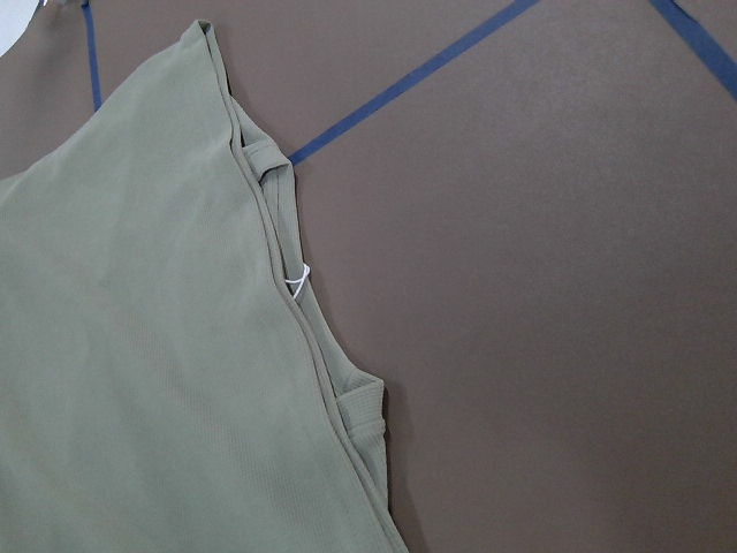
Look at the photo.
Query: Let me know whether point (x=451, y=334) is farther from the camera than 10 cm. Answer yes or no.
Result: Yes.
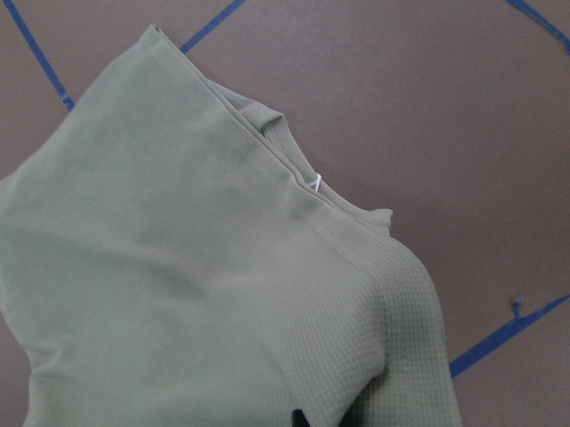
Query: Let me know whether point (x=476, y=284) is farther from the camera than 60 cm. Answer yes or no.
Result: No.
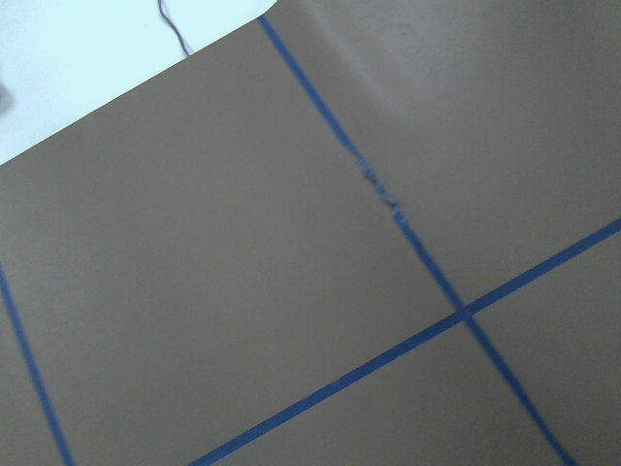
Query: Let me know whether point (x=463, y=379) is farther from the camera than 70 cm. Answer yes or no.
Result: No.
